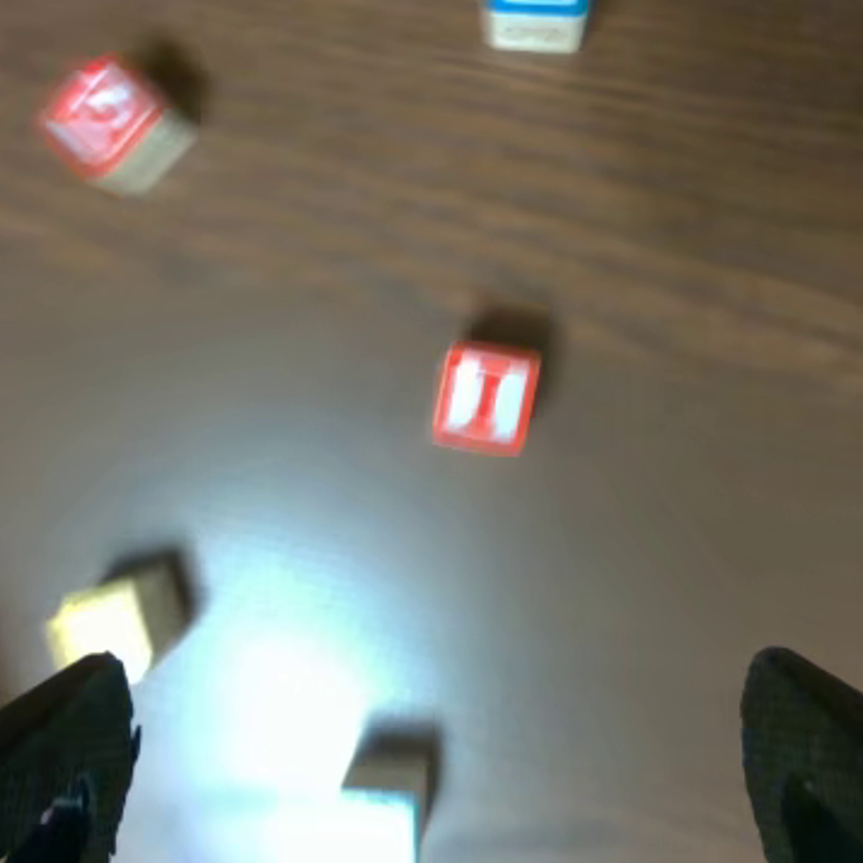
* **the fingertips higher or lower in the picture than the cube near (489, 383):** lower
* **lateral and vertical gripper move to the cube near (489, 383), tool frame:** 0.020 m right and 0.023 m down
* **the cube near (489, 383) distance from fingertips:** 0.168 m
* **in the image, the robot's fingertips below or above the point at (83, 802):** above
